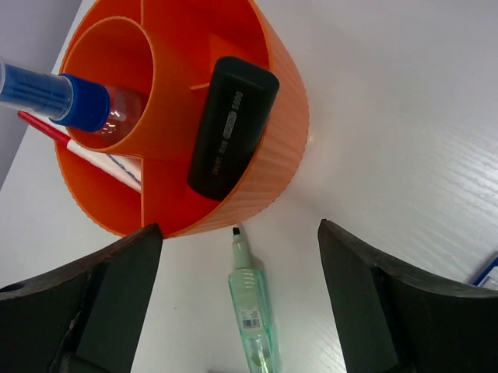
**To put the orange cup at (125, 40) at the image centre by turning the camera, should the camera turn left or right? Format: JSON**
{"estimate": "left"}

**Suppose the lens faces south horizontally: is the orange cup more to the west or east of the image centre? Format: JSON**
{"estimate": "east"}

